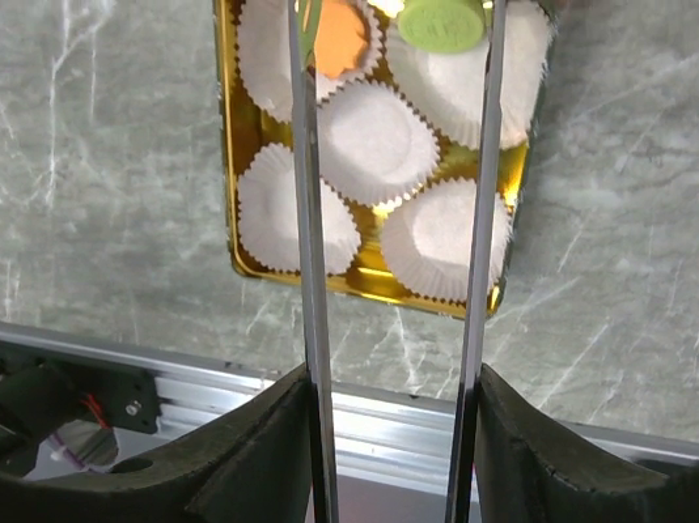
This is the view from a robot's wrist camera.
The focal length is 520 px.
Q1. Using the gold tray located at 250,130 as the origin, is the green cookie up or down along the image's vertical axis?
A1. up

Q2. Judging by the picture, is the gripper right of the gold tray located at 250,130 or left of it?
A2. right

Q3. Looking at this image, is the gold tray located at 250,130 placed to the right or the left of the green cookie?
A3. left

